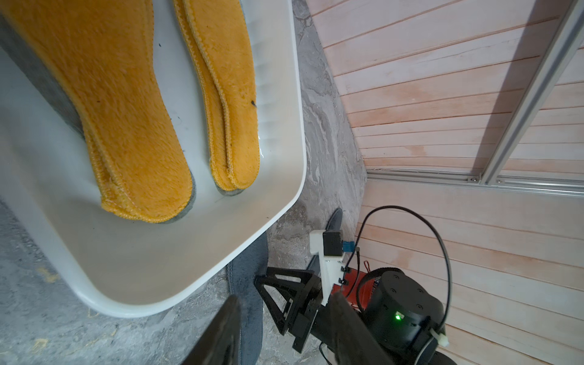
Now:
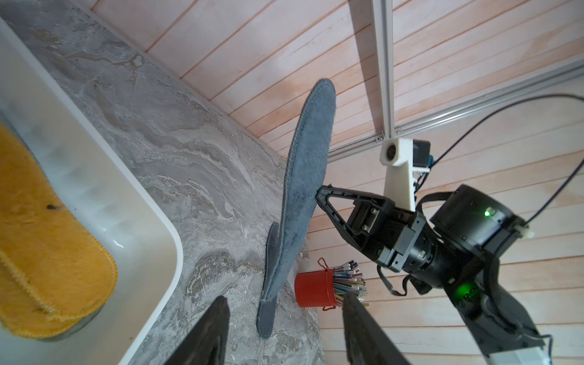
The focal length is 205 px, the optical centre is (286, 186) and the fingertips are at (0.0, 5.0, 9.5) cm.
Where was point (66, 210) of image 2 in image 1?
[255, 110]
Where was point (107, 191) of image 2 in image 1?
[277, 111]
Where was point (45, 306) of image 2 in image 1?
[229, 166]
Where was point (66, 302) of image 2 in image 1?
[237, 171]
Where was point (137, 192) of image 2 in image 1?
[299, 124]
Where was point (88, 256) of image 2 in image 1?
[253, 149]
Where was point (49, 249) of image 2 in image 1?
[244, 130]
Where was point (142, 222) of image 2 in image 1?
[286, 147]
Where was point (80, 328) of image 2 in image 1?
[233, 194]
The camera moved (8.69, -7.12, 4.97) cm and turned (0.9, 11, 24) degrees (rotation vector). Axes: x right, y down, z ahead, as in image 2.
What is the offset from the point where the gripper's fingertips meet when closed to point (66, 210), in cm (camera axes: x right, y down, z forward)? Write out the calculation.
Match in image 1: (255, 110)
Lens distortion: small
Corrected for the turn = (255, 110) rotated by (-0.9, -11, -24) degrees = (184, 138)
Shift in x = 184 - 66 = 118 px
Pixels from centre = 184 - 286 = -102 px
Depth = (focal length * move right - pixels from centre * move ahead) / shift = (205 * 8.69 - (-102) * 4.97) / 118 = (1781.45 - (-506.94)) / 118 = 2288.39 / 118 = 19.4 cm
Right of the camera ~ -21.0 cm
Down from the camera ~ 2.0 cm
From the fingertips = (right, down, depth) - fingertips = (-21.0, 2.0, 19.4) - (0.0, 5.0, 9.5) = (-21.0, -3.0, 9.9) cm
Between the fingers? no
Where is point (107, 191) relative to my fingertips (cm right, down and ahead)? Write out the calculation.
Match in image 1: (277, 111)
Lens distortion: small
Corrected for the turn = (277, 111) rotated by (-0.9, -11, -24) degrees = (207, 130)
Shift in x = 207 - 107 = 100 px
Pixels from centre = 207 - 286 = -79 px
Depth = (focal length * move right - pixels from centre * move ahead) / shift = (205 * 8.69 - (-79) * 4.97) / 100 = (1781.45 - (-392.63)) / 100 = 2174.08 / 100 = 21.7 cm
Right of the camera = (x - centre x) * depth / focal length = (107 - 286) * 21.7 / 205 = -18.9 cm
Down from the camera = (y - centre y) * depth / focal length = (191 - 186) * 21.7 / 205 = 0.5 cm
From the fingertips = (right, down, depth) - fingertips = (-18.9, 0.5, 21.7) - (0.0, 5.0, 9.5) = (-18.9, -4.5, 12.2) cm
Between the fingers? no
